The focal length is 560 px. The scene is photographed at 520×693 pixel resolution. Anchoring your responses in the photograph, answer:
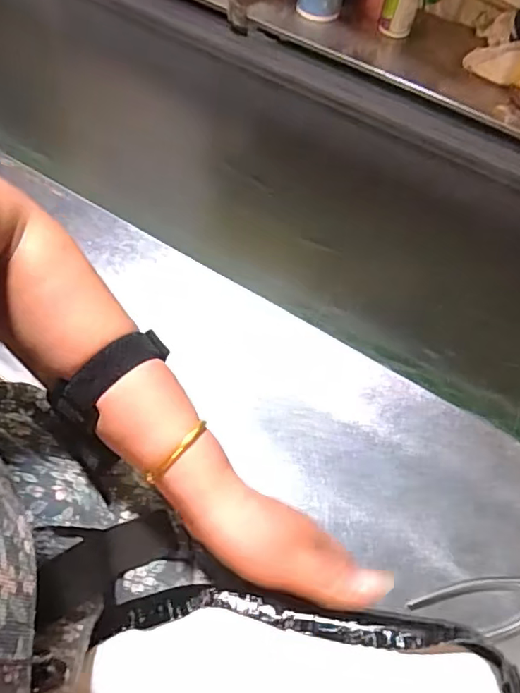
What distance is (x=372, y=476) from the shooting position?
20.40 inches

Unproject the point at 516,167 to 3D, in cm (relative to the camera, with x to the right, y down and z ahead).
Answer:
(36.5, -25.3, 82.3)

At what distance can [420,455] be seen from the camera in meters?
0.53

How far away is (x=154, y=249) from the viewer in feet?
2.04

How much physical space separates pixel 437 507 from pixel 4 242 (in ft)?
1.35

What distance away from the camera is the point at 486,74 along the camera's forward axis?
0.90 metres

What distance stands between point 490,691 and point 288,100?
80.5 cm

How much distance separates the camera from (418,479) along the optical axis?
1.704 ft

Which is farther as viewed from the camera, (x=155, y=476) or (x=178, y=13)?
(x=178, y=13)

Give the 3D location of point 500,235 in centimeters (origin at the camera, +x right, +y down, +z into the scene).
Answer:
(31.3, -14.3, 75.0)

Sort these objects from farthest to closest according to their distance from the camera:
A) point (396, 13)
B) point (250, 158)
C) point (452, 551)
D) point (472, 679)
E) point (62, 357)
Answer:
point (396, 13) → point (250, 158) → point (452, 551) → point (62, 357) → point (472, 679)

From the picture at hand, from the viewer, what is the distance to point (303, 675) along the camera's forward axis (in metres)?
0.30

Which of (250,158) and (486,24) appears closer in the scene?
(250,158)

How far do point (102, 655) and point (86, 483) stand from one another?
116 millimetres

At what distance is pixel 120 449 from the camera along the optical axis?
1.157 ft

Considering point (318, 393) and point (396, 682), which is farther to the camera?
point (318, 393)

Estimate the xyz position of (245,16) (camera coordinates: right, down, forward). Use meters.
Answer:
(-0.025, -0.530, 0.932)

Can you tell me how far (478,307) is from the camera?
2.189 ft

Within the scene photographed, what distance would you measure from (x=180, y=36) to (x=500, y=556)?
0.87 m

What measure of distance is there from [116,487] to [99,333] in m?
0.13

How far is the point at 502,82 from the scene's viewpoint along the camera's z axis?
0.89m

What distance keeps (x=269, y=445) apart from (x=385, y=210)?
0.38m

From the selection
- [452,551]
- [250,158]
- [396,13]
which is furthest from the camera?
[396,13]
